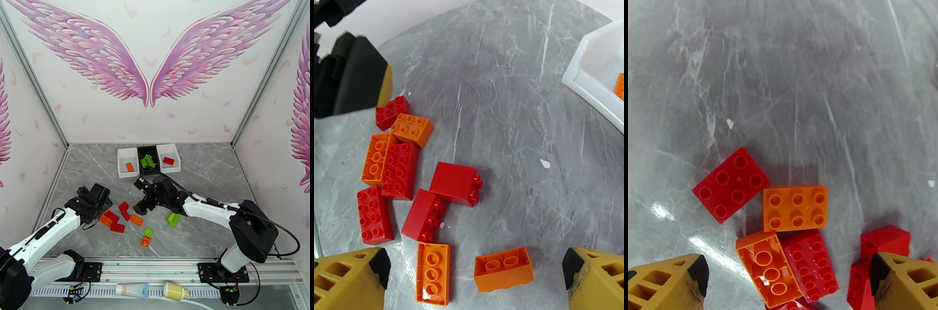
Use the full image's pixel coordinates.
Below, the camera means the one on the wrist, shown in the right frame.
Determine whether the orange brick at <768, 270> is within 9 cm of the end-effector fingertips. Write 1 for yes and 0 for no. 1
